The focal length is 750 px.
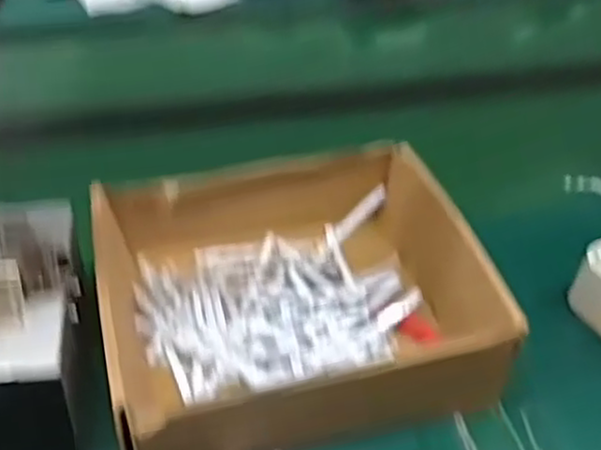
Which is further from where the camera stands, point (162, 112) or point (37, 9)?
point (162, 112)

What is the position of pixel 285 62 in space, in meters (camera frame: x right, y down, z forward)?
(-0.020, -0.201, 0.935)

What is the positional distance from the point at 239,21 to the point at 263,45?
0.136ft

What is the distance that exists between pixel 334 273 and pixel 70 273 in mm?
177

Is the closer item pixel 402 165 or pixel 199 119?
pixel 402 165

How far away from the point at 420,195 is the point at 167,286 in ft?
0.572

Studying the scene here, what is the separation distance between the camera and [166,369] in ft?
1.448

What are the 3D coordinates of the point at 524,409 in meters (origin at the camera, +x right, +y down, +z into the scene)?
(0.128, 0.106, 0.437)

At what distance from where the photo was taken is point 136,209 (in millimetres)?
929

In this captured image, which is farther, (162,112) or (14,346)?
(162,112)

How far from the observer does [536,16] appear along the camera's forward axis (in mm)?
980

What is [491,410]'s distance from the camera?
43.6cm

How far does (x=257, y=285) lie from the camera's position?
49.1cm

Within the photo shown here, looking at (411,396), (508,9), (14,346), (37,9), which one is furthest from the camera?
(508,9)

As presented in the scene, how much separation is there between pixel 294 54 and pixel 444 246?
1.705 feet

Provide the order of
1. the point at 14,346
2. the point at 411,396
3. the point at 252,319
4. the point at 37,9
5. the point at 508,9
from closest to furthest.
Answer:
the point at 14,346 < the point at 411,396 < the point at 252,319 < the point at 37,9 < the point at 508,9

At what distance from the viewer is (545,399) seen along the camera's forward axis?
0.445 metres

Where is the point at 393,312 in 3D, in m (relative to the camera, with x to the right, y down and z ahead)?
(0.057, 0.054, 0.468)

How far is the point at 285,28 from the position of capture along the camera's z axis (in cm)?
91.1

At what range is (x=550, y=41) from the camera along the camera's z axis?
1020 millimetres

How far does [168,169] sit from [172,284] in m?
0.524

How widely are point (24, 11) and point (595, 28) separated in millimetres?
737

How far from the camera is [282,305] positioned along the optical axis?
477 mm
